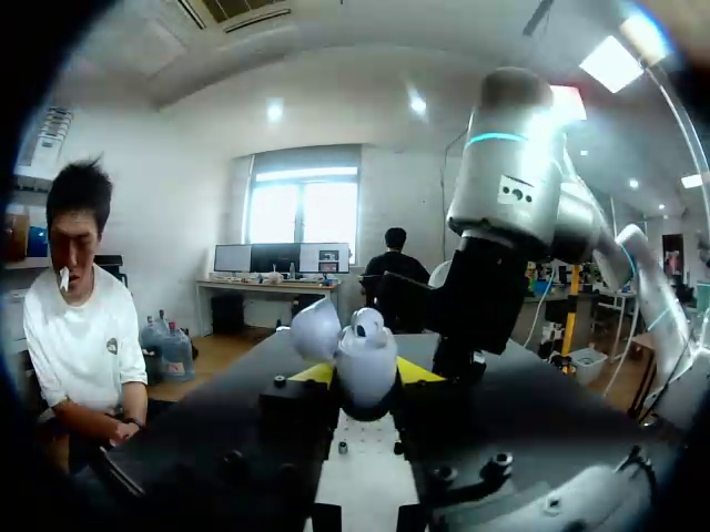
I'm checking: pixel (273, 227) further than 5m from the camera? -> no
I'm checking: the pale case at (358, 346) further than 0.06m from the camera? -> yes
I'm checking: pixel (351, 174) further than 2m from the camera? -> yes
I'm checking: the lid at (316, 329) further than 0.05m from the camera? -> yes
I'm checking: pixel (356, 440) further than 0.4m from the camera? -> no
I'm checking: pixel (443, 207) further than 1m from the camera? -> yes
